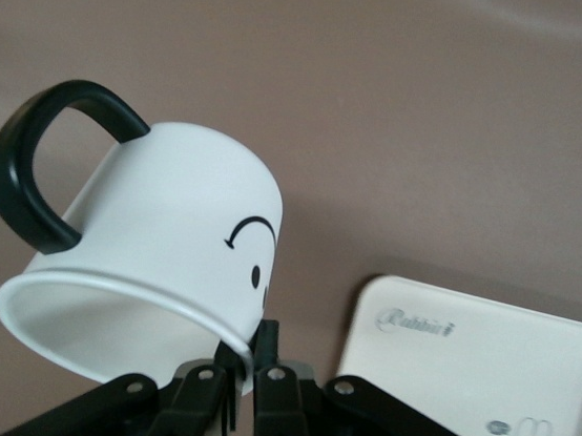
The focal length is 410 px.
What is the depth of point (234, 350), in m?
0.136
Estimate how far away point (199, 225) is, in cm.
14.7
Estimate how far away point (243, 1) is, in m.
0.410
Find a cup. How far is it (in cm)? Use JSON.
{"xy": [150, 272], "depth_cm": 12.9}
